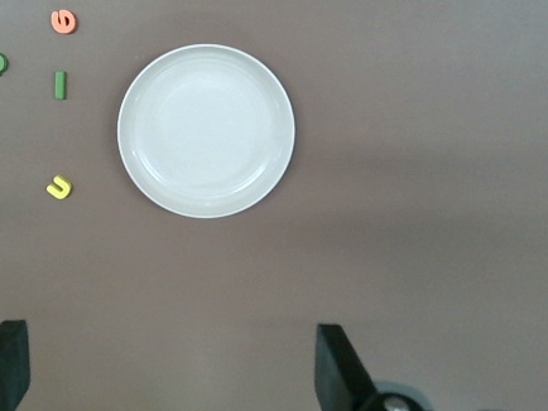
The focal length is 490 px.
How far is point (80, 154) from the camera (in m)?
0.579
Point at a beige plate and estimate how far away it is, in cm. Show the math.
Location: (206, 131)
Edges: (116, 131), (294, 131)
Size in pixels = 294 - 116 = 178 px
True size ≈ 19.9 cm
Depth = focal length · true size / size in pixels = 490 · 19.9 / 178 = 54.8 cm
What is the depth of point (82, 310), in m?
0.628
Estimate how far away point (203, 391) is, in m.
0.655
